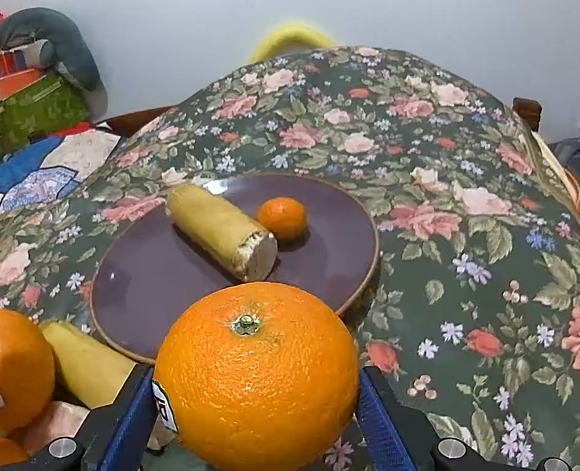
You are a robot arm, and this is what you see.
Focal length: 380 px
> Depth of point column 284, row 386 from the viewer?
88 mm
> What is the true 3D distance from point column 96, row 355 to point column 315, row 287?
129 mm
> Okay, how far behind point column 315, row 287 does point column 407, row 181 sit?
106 mm
